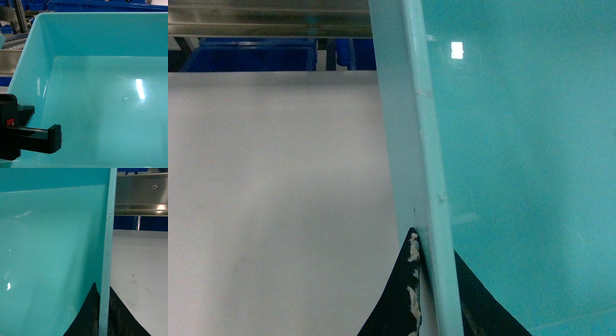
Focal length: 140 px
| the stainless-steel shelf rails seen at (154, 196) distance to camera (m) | 0.311 |
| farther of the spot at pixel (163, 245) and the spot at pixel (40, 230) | spot at pixel (163, 245) |
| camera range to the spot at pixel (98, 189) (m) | 0.197 |
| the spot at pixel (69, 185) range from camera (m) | 0.207 |
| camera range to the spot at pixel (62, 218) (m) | 0.204 |
